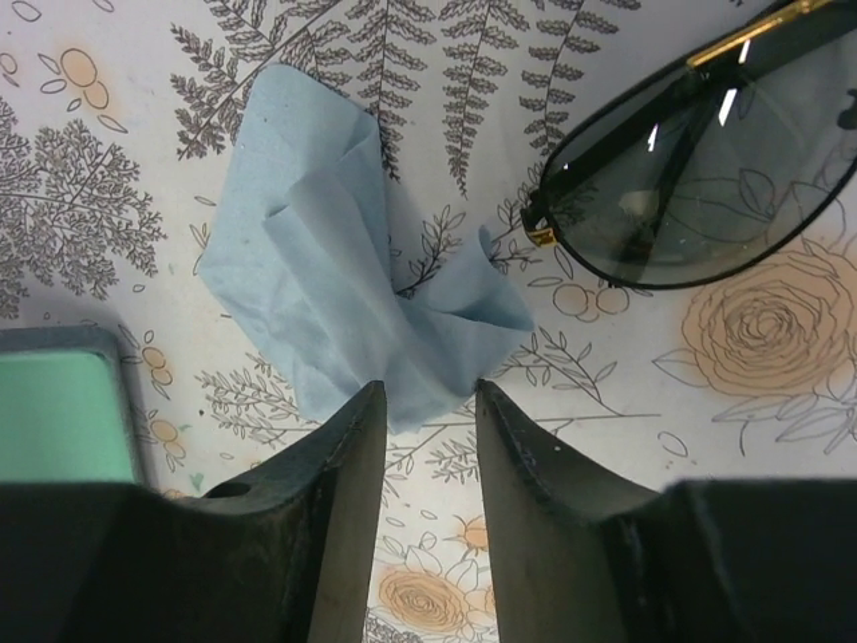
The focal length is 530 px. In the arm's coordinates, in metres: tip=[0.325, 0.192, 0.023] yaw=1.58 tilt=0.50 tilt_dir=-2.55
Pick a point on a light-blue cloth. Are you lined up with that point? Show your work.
Light-blue cloth: at (296, 261)
Going straight down, the gripper lands at: (430, 389)
Gap right in the image ≈ -0.040 m
Gap up in the image ≈ 0.034 m
Image right, in the arm's axes = (cos(yaw), sin(yaw)) = (cos(1.58), sin(1.58)) = (-0.009, 1.000)
Image up, in the arm's axes = (-sin(yaw), cos(yaw)) = (-1.000, -0.009)
Move = gap right × image right + gap up × image up = -0.040 × (-0.009, 1.000) + 0.034 × (-1.000, -0.009) = (-0.034, -0.040) m
Goal = tip + move = (0.325, 0.192) + (-0.034, -0.040) = (0.291, 0.152) m
Length of the move = √((-0.034)² + (-0.040)²) = 0.052 m
Lined up (within 0.02 m)? 0.052 ≥ 0.02, so no
